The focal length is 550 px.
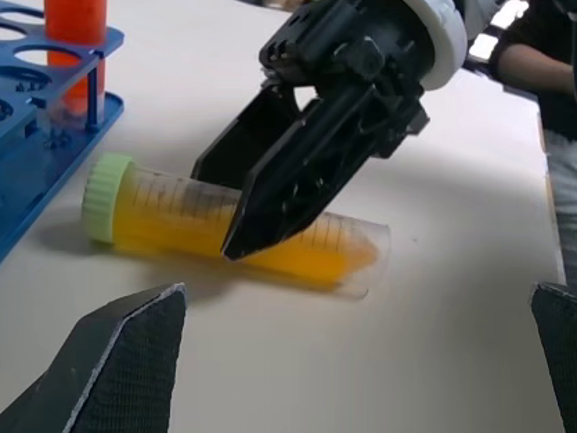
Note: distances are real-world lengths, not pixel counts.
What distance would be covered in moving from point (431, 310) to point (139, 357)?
6.64 inches

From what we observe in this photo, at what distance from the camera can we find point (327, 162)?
199 mm

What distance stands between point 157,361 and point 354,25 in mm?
155

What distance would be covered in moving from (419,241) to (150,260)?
5.26 inches

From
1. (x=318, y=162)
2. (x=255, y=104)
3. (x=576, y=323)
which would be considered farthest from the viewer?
(x=255, y=104)

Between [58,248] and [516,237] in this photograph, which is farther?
[516,237]

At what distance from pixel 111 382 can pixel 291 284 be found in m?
0.153

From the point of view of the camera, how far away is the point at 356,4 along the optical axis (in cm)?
20.6

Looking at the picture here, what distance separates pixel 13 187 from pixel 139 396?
15.8 centimetres

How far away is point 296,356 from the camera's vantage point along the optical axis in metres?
0.187

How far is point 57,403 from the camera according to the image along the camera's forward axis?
0.062m

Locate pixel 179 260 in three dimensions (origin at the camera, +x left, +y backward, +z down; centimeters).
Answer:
(4.4, -21.9, 1.8)

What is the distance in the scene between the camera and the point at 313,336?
0.197m

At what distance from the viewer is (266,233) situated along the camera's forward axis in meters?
0.196

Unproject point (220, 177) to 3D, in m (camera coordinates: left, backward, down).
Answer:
(0.030, -0.242, -0.017)

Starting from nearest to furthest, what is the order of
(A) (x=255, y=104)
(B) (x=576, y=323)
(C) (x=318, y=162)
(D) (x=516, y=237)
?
(B) (x=576, y=323) → (C) (x=318, y=162) → (A) (x=255, y=104) → (D) (x=516, y=237)

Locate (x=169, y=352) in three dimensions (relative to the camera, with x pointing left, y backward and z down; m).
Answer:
(0.020, -0.092, 0.023)

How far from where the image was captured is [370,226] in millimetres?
233

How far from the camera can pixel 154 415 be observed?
0.083 m

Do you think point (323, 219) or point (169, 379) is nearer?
point (169, 379)

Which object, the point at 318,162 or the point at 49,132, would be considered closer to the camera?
the point at 318,162

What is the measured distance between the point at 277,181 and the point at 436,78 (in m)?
0.087

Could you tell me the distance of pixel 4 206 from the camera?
20.3 cm
